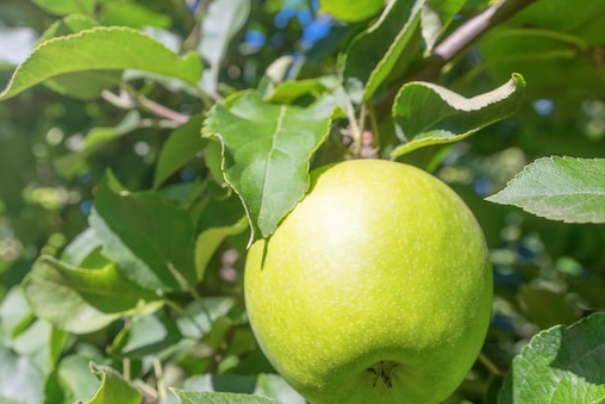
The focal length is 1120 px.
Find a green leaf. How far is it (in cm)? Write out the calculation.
Position in the image: (101, 57)
Endpoints: (16, 69), (197, 55)
Apparent size = √((197 − 16)² + (69 − 55)²) = 182 px
Actual size ≈ 6.1 cm
Depth = focal length × actual size ÷ apparent size = 1120 × 6.1 ÷ 182 = 37.5 cm
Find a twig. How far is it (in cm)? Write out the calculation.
Position in the image: (144, 104)
Endpoints: (101, 93), (187, 119)
Apparent size = √((187 − 101)² + (119 − 93)²) = 90 px
Actual size ≈ 3.7 cm
Depth = focal length × actual size ÷ apparent size = 1120 × 3.7 ÷ 90 = 46.0 cm
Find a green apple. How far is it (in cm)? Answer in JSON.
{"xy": [373, 291], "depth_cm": 31.2}
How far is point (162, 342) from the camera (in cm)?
40.5
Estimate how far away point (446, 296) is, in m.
0.315
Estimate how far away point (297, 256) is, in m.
0.322
